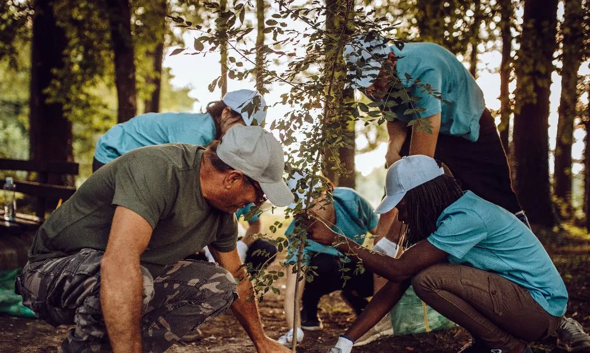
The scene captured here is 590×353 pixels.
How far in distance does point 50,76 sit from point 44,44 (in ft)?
1.99

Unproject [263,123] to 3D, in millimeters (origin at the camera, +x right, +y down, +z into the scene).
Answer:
(-151, -257, 2611)

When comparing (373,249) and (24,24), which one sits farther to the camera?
(24,24)

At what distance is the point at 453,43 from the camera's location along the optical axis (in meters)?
6.49

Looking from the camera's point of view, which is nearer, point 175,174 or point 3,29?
point 175,174

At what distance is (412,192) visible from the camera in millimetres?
2812

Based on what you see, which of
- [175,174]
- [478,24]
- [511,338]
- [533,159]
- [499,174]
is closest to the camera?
[175,174]

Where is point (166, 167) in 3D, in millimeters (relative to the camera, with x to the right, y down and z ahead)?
(-540, -39, 2250)

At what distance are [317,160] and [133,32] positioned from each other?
7.18 meters

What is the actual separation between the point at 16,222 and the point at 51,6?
6312mm

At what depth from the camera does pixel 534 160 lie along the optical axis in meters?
8.70

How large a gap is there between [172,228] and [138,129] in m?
1.65

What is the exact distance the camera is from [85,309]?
7.29 feet

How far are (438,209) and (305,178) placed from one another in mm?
773

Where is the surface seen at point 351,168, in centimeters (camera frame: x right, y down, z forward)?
(41, -6, 382)

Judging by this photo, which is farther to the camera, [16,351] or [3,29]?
[3,29]

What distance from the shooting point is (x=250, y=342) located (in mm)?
3684

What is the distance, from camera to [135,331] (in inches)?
82.4

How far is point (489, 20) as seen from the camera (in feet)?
21.3

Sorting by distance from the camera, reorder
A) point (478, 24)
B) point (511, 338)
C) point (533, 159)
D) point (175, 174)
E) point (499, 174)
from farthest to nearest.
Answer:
point (533, 159) > point (478, 24) > point (499, 174) > point (511, 338) > point (175, 174)

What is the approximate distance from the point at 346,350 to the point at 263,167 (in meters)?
1.20

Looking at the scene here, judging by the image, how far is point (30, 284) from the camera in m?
2.38

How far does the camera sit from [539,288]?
2773mm
